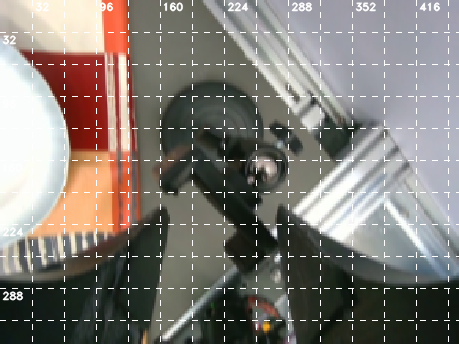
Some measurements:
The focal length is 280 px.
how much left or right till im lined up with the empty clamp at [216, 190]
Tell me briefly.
Looks like 0.1 inches left.

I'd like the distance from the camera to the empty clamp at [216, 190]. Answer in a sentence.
The camera is 5.1 inches from the empty clamp at [216, 190].

